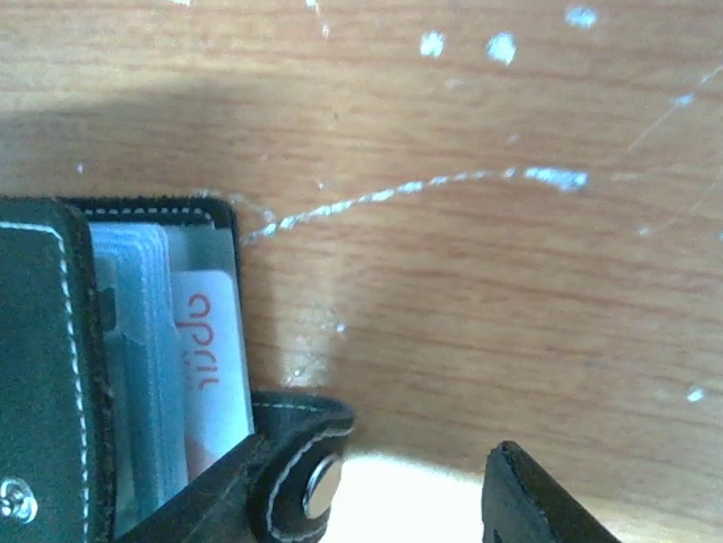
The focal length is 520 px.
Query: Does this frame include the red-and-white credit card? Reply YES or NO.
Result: YES
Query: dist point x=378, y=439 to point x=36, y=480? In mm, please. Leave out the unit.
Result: 63
